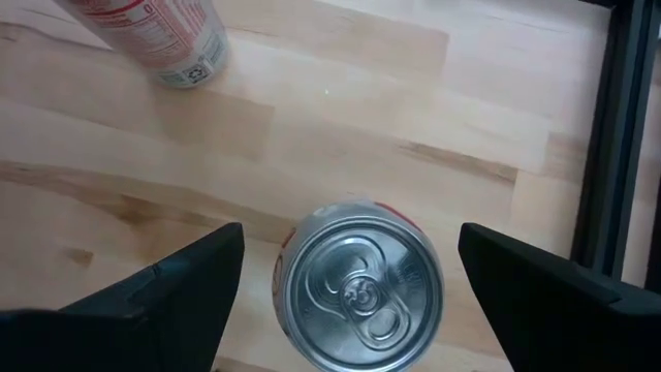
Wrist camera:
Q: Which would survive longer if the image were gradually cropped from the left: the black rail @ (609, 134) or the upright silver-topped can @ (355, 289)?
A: The black rail.
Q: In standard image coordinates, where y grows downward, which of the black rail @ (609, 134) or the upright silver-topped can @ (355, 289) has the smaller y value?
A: The black rail.
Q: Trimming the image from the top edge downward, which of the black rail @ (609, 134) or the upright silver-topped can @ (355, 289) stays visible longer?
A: The upright silver-topped can.
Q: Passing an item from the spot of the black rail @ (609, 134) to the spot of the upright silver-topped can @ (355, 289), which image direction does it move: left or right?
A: Left.
